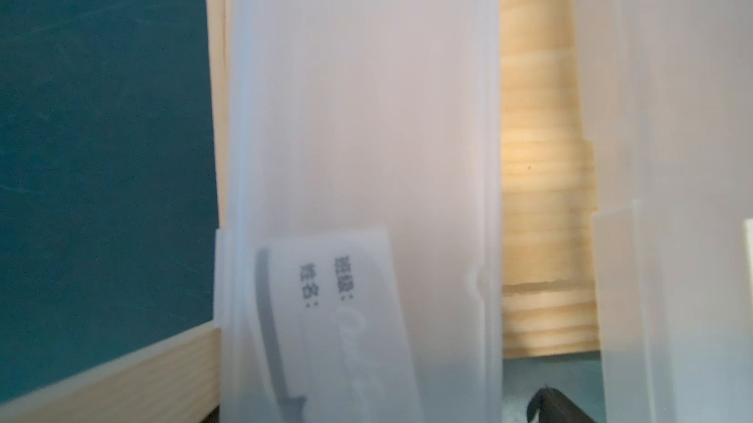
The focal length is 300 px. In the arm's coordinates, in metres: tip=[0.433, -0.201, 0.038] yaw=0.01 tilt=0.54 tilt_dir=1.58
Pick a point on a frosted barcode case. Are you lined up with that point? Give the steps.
Frosted barcode case: pixel (703, 8)
Going straight down, the gripper lands at: (388, 362)
Error right in the image ≈ 0.100 m
Error up in the image ≈ 0.111 m
Image right, in the arm's axes = (cos(yaw), sin(yaw)) = (cos(0.01), sin(0.01)) = (1.000, 0.010)
Image up, in the arm's axes = (-sin(yaw), cos(yaw)) = (-0.010, 1.000)
Move = error right × image right + error up × image up = 0.100 × (1.000, 0.010) + 0.111 × (-0.010, 1.000) = (0.099, 0.112) m
Target = tip + move = (0.433, -0.201) + (0.099, 0.112) = (0.532, -0.089) m
Distance to move = √(0.099² + 0.112²) = 0.149 m
Lined up (within 0.02 m)? 0.149 ≥ 0.02, so no
